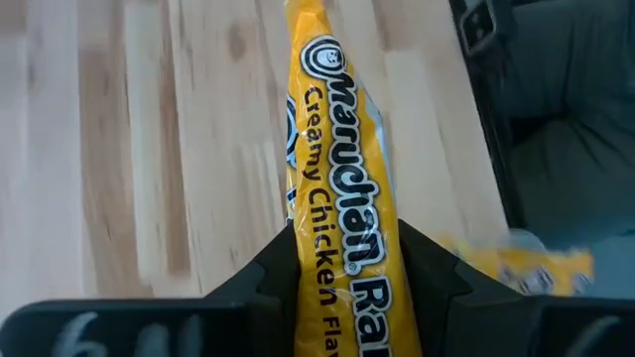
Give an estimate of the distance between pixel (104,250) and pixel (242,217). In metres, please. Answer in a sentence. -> The distance separating pixel (104,250) and pixel (242,217) is roughly 0.122 m.
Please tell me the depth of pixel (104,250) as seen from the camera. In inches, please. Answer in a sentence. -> Looking through the camera, pixel (104,250) is about 11.0 in away.
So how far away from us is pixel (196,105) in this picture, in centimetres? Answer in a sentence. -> From the lens, pixel (196,105) is about 31.9 cm away.
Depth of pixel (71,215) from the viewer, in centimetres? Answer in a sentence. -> Along the camera's viewing axis, pixel (71,215) is 28.3 cm out.
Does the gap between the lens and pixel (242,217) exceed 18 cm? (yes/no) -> yes
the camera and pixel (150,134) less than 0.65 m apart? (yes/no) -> yes
